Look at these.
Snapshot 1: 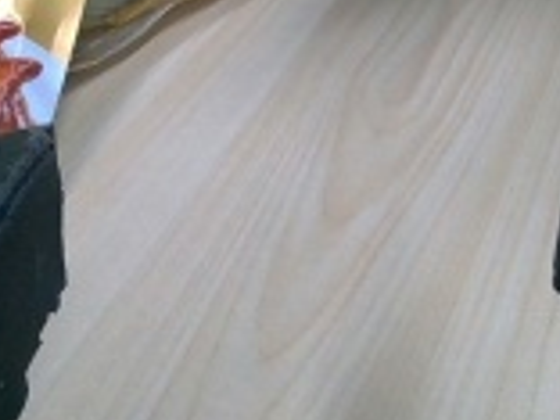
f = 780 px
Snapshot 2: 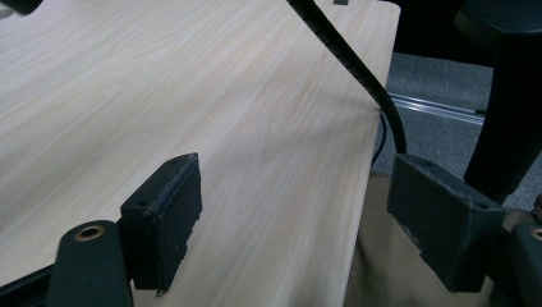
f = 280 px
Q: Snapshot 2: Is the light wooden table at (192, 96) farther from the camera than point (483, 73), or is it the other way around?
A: Point (483, 73)
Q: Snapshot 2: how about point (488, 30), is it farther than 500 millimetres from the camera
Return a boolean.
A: False
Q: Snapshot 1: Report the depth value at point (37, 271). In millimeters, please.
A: 92 millimetres
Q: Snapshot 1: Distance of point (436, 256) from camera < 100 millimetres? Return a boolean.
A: False
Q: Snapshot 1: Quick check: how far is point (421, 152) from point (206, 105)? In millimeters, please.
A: 64 millimetres
